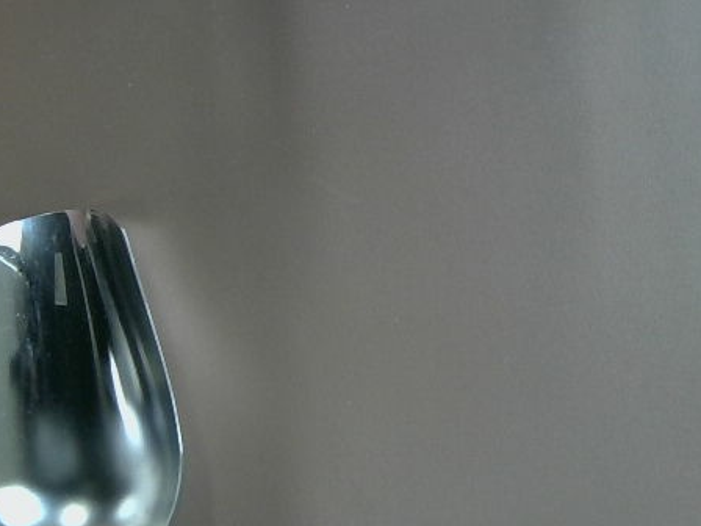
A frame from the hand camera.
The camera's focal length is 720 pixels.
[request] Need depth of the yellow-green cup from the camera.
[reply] The camera can't see the yellow-green cup from here.
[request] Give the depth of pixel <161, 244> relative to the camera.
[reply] 0.300 m
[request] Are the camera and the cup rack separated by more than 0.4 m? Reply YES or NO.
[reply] I'd need a view that shows the cup rack, and this one doesn't.
